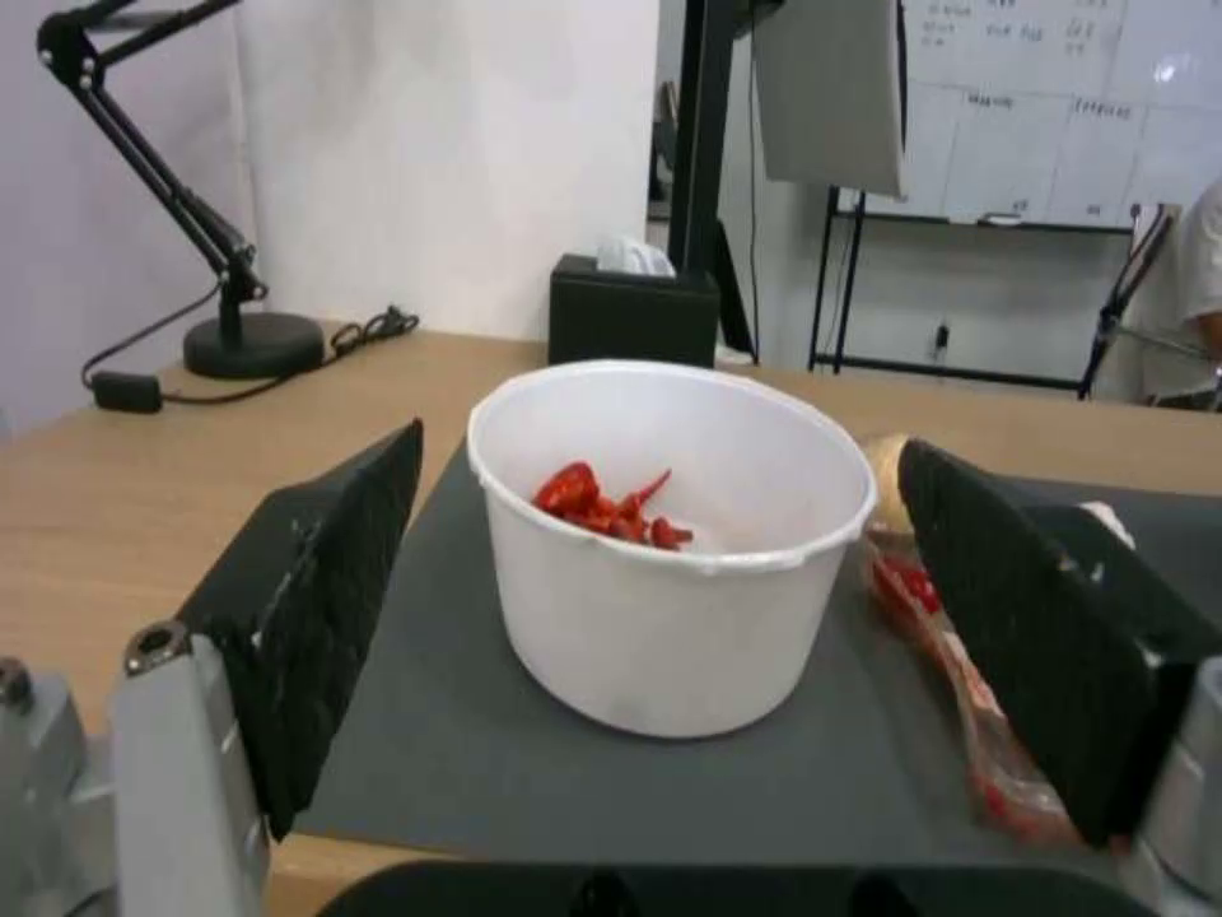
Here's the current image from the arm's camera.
How much distance separates the camera from the bowl? (Unit: m) 0.272 m.
What's the bowl's width? (Unit: m) 0.182 m.
